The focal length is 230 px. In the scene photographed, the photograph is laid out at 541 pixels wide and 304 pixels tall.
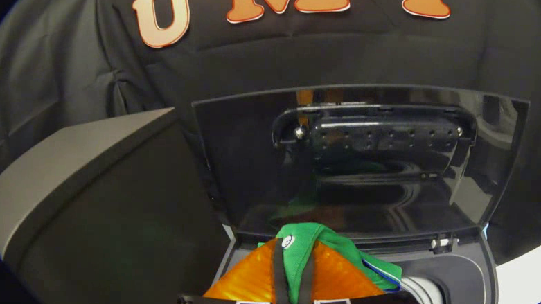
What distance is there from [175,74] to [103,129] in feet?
2.22

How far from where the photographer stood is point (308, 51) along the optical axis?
0.60 meters

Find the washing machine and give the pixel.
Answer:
(472, 300)

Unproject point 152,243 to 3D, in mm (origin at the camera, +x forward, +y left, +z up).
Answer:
(202, 129, -111)

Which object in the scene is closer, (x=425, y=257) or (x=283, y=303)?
(x=283, y=303)

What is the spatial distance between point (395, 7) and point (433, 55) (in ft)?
0.66

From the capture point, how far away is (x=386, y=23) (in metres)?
0.48

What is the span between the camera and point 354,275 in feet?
0.29

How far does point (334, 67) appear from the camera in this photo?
1.983 feet

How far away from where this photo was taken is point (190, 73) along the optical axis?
0.78 m

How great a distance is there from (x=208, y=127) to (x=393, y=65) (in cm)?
58.3

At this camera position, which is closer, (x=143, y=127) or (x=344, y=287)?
(x=344, y=287)

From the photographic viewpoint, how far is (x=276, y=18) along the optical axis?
1.864ft

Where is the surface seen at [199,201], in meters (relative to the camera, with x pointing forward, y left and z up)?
(0.295, 0.099, -0.078)

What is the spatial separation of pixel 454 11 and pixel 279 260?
818 mm

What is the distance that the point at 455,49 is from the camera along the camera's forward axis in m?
0.44

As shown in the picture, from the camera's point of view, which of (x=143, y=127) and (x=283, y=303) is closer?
(x=283, y=303)

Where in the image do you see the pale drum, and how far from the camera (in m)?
[425,296], 0.196 m

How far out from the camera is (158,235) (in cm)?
21.3
